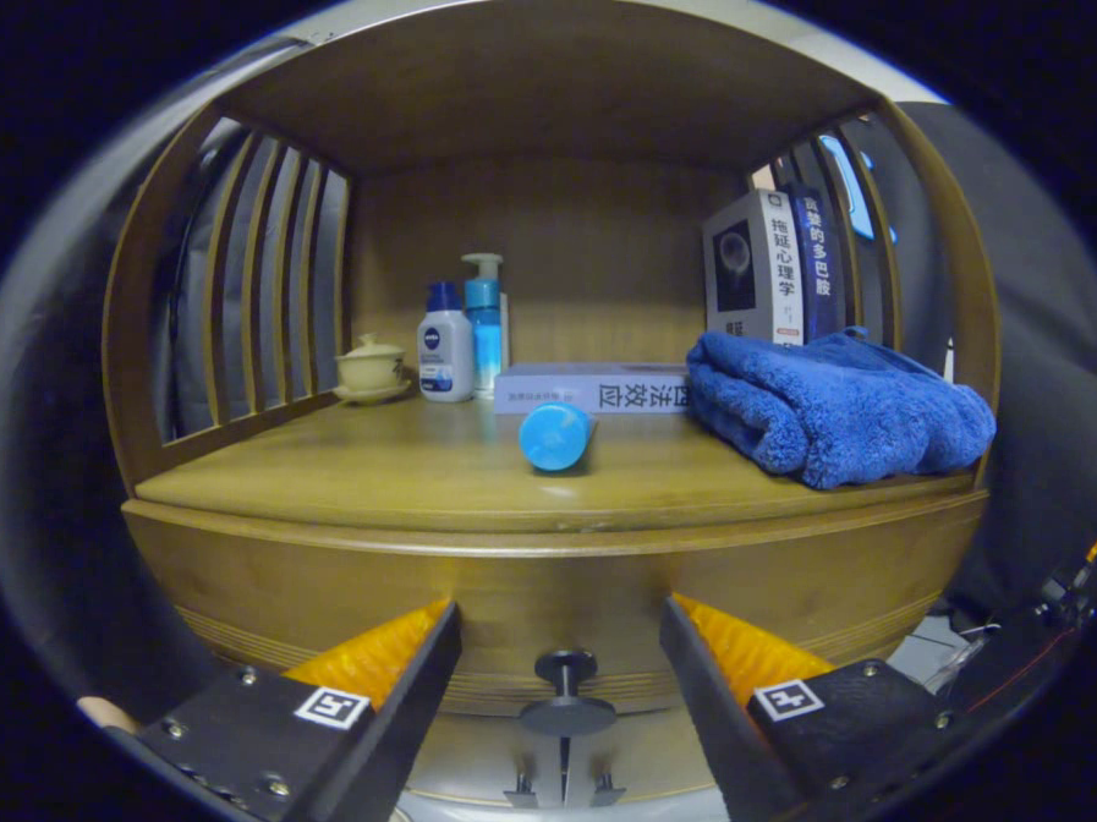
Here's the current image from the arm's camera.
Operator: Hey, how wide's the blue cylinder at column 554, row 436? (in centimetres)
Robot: 3.2
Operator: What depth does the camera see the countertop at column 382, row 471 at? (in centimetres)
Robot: 19.2
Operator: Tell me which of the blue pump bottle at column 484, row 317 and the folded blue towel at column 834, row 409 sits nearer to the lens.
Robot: folded blue towel
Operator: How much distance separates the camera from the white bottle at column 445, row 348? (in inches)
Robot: 14.6
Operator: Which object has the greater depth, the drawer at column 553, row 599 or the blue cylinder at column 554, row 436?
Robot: blue cylinder
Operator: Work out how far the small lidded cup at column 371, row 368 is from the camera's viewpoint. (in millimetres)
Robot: 374
